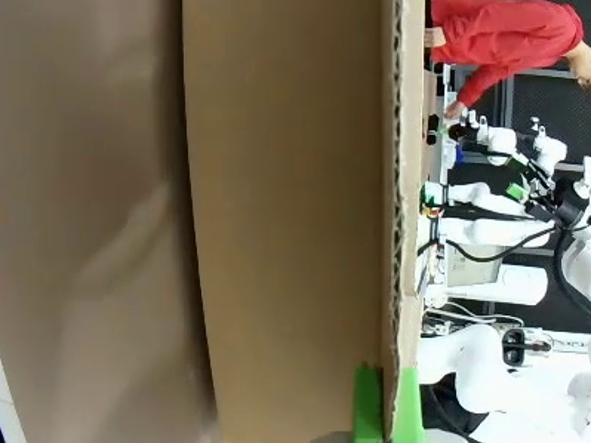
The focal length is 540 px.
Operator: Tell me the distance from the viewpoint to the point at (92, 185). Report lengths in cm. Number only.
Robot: 20.7
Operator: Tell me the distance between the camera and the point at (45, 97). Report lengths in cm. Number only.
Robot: 17.9
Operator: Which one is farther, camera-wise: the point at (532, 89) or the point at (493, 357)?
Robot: point at (532, 89)
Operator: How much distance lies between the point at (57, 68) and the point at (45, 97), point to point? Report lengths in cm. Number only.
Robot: 1.3
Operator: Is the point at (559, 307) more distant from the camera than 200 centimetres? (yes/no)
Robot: yes
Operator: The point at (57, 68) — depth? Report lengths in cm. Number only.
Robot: 18.4
